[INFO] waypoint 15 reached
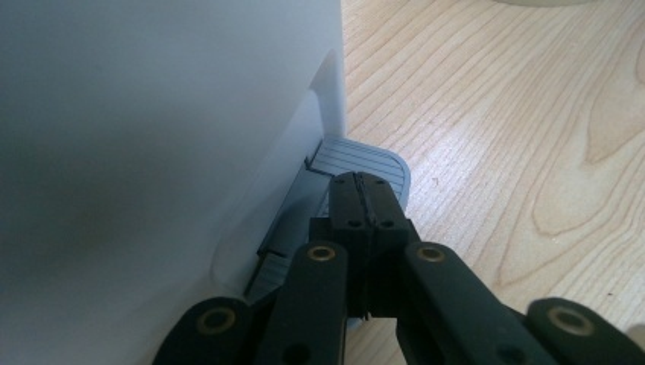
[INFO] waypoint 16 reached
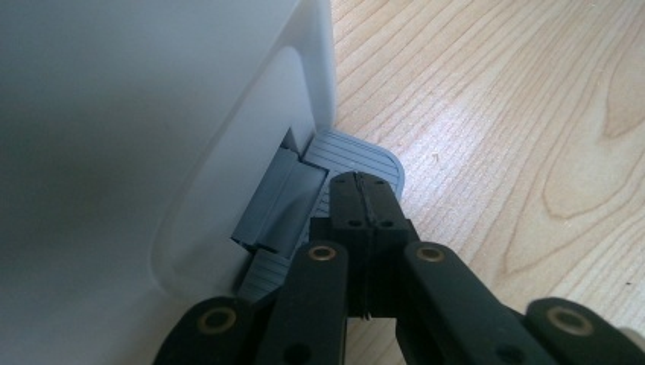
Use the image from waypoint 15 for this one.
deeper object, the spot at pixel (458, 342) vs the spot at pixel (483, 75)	the spot at pixel (483, 75)
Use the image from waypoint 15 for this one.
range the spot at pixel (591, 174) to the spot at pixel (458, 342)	0.136 m
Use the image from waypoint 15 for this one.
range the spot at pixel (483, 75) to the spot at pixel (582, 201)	0.079 m
